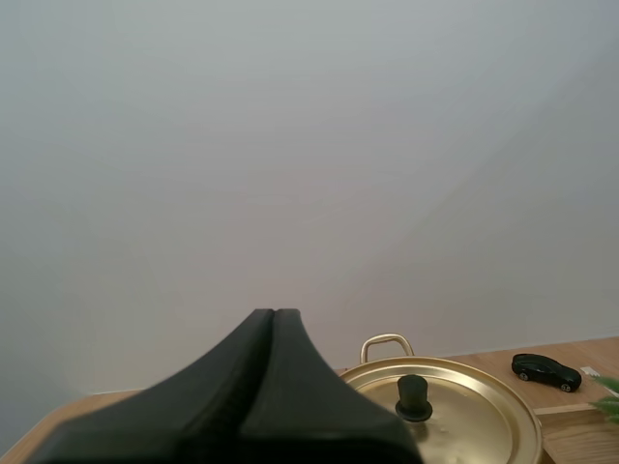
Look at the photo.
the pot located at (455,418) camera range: 283 mm
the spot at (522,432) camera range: 260 mm
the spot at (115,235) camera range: 472 mm
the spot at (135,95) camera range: 436 mm
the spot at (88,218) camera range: 467 mm
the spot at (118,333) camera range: 501 mm
